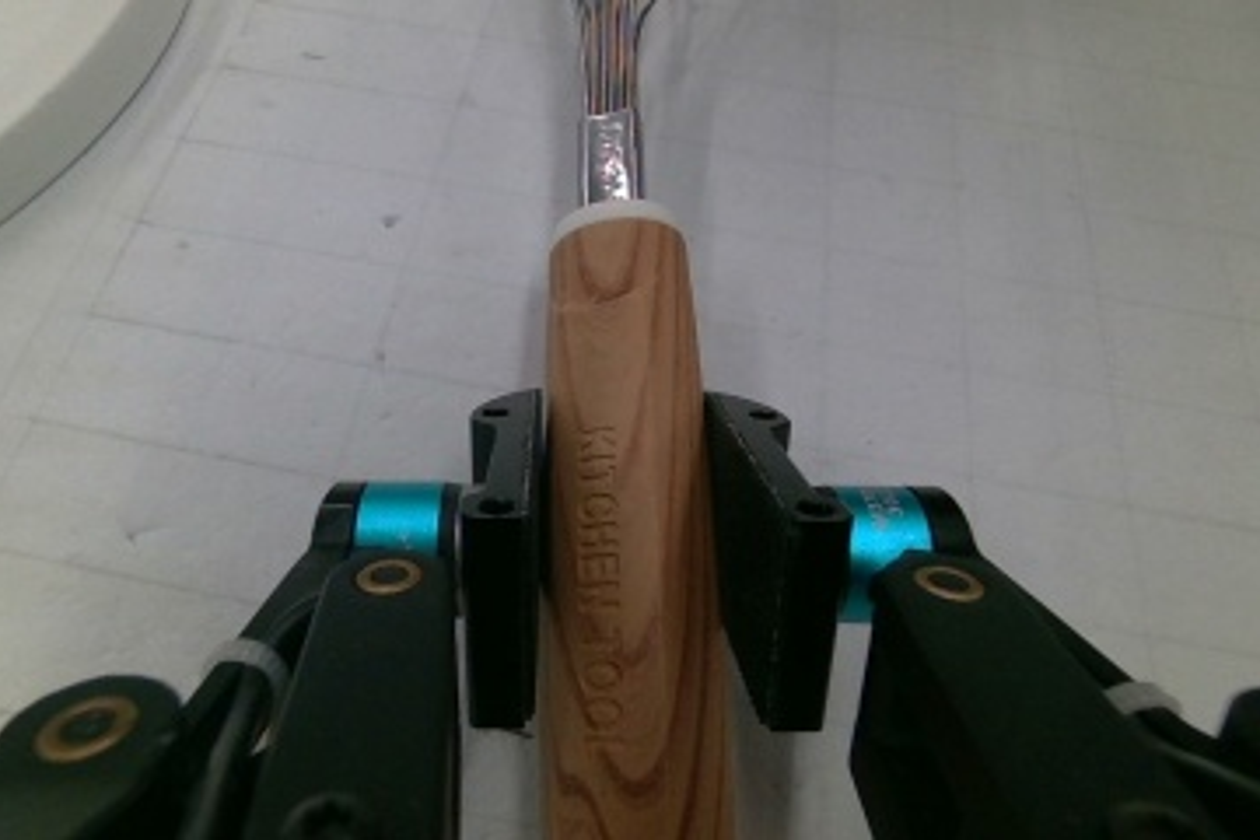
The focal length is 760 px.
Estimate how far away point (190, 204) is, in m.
0.134
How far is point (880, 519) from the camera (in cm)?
7.3
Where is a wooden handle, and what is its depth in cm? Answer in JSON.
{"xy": [635, 747], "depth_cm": 7.2}
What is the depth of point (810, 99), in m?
0.151
